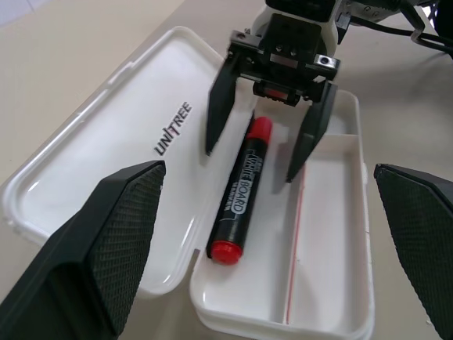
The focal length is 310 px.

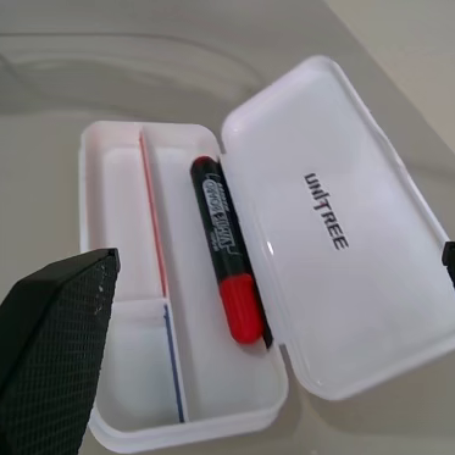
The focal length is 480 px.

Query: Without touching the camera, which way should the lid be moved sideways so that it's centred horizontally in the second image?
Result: Left
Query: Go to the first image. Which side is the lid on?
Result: Left
